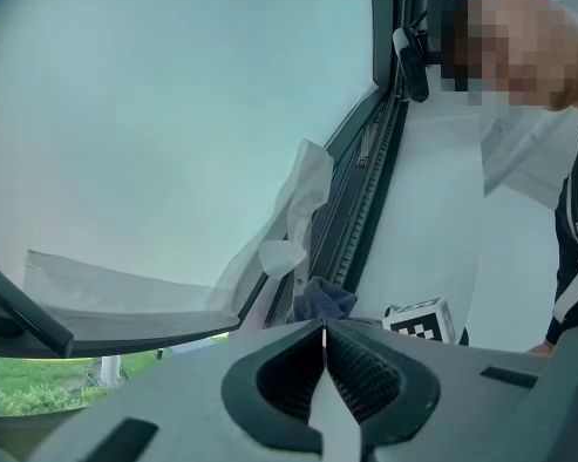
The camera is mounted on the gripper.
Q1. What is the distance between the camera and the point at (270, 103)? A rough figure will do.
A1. 23 centimetres

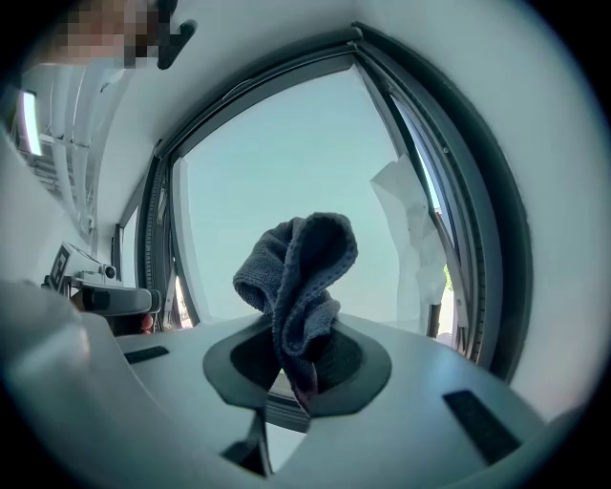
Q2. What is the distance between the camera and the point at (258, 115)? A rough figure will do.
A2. 36 centimetres

